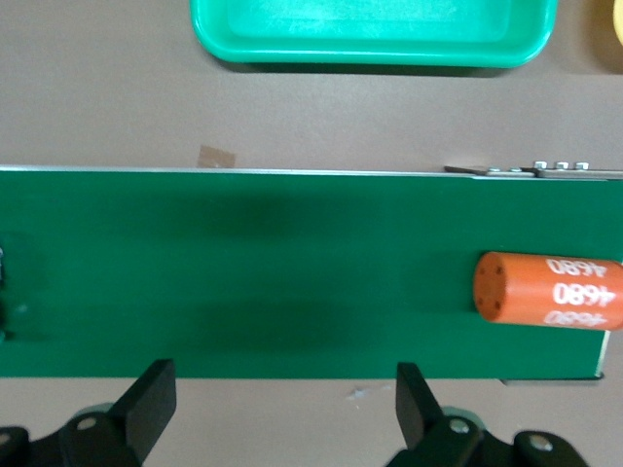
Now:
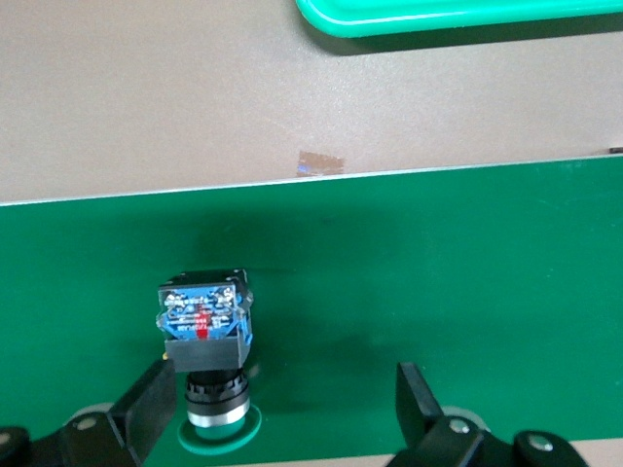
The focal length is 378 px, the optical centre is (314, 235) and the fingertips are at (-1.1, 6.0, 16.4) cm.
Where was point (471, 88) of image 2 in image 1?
[339, 108]
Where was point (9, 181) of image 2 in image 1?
out of view
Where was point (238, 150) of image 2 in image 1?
[152, 139]
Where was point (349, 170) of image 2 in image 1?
[240, 165]
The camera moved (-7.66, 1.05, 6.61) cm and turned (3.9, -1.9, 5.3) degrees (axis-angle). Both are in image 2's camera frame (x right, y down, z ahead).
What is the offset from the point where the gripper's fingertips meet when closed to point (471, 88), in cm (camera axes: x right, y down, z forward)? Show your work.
Match in image 1: (339, 108)
Lens distortion: small
Without the rotation = (339, 108) rotated by (-3.9, 1.9, -5.3) degrees = (341, 133)
Shift in x = 341 − 471 = -130 px
Pixels from centre = 341 − 314 = 27 px
Depth = (focal length × move right − pixels from centre × move ahead) / shift = (378 × (-7.66) − 27 × 6.61) / (-130) = (-2895.48 − 178.47) / (-130) = -3073.95 / (-130) = 23.6 cm
Right of the camera ≈ 10.0 cm
Down from the camera ≈ -9.3 cm
Offset = (right, down, depth) − fingertips = (10.0, -9.3, 23.6) − (-1.1, 6.0, 16.4) = (11.1, -15.3, 7.2) cm
Between the fingers? no
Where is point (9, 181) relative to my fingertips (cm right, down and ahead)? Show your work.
Match in image 1: out of view, so can't triangulate
Depth ≈ 24.3 cm
Right of the camera ≈ -19.9 cm
Down from the camera ≈ -3.5 cm
Offset = (right, down, depth) − fingertips = (-19.9, -3.5, 24.3) − (-1.1, 6.0, 16.4) = (-18.8, -9.5, 7.9) cm
Between the fingers? no
